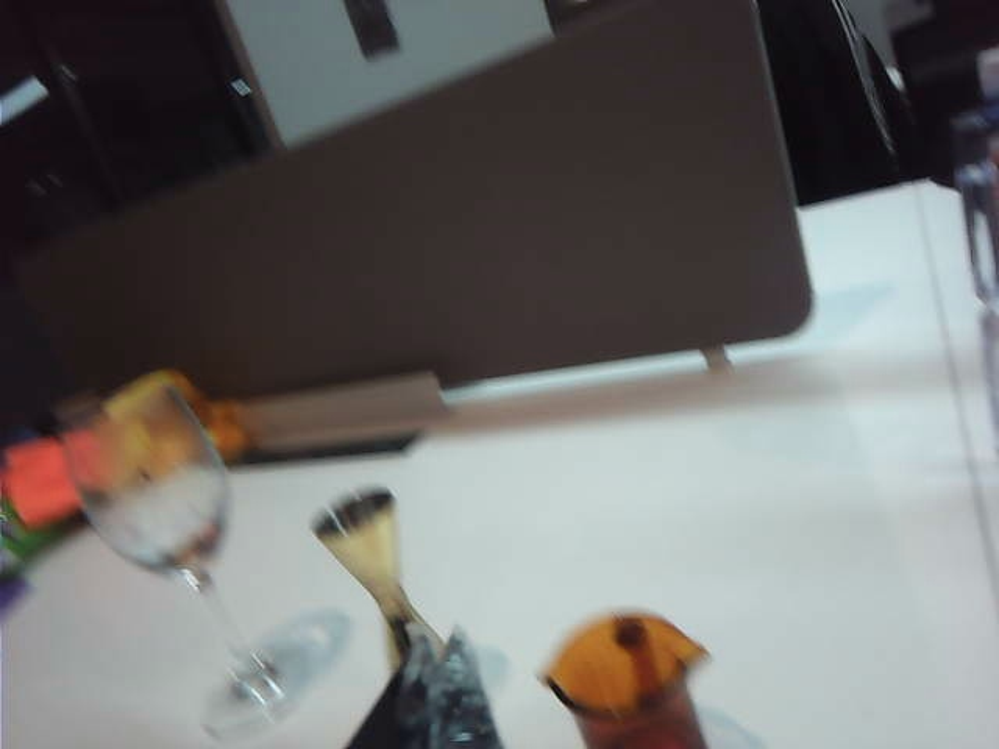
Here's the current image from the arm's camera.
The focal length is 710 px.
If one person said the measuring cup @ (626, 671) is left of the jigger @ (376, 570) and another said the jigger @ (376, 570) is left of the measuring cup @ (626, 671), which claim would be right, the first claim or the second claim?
The second claim
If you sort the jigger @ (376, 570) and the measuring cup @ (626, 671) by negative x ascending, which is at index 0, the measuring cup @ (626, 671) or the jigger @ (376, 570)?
The measuring cup
